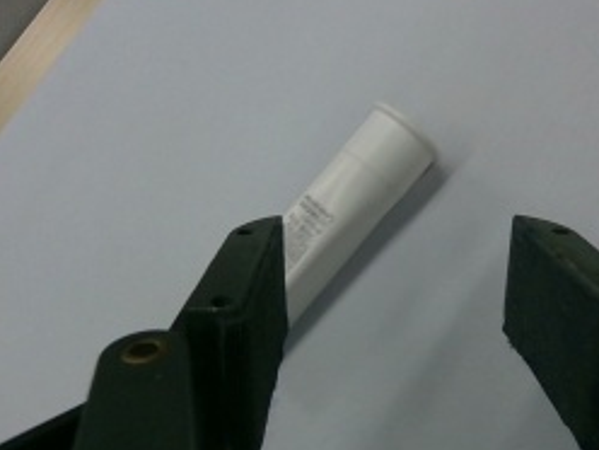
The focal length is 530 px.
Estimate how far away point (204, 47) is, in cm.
23.9
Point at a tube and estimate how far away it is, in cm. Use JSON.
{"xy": [356, 189], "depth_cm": 15.5}
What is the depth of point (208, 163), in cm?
21.2
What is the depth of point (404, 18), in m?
0.199
